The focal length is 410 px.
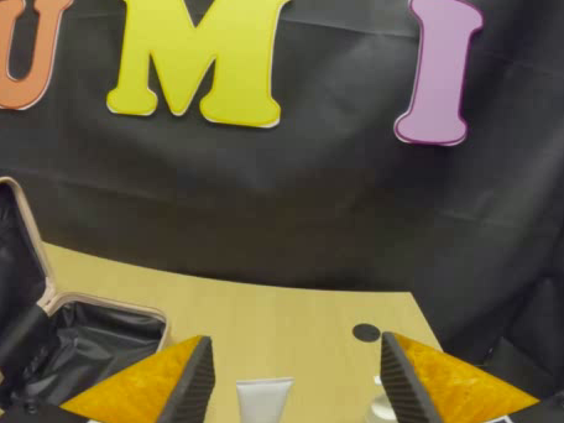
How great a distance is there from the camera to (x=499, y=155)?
2.395 feet

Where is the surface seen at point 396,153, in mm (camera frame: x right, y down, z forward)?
(217, -120, 696)

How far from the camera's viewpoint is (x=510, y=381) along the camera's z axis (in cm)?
96.8

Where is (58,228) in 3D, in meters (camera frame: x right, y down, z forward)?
(-0.534, 0.061, 0.812)

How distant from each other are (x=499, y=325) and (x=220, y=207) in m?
0.862

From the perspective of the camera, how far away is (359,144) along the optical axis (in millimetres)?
681

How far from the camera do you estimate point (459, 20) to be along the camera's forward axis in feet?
1.922

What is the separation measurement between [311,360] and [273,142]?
441 mm

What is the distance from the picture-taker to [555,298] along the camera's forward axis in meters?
0.861

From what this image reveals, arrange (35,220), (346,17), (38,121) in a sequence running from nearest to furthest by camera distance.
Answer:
(346,17) → (38,121) → (35,220)

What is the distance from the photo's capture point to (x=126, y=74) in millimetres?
643

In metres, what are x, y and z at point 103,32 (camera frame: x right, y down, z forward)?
(-0.366, -0.390, 0.630)

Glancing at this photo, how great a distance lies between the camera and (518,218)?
793 millimetres

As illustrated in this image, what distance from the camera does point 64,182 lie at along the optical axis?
2.497ft

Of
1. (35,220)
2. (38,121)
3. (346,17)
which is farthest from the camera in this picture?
(35,220)

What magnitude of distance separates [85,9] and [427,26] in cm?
68.8

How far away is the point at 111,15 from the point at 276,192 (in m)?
0.524

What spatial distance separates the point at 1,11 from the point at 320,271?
103.2 centimetres

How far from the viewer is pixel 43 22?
0.624 m

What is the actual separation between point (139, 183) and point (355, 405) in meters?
0.600

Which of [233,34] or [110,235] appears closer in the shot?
[233,34]

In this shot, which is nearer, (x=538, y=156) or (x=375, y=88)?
(x=375, y=88)

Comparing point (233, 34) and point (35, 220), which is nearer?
point (233, 34)
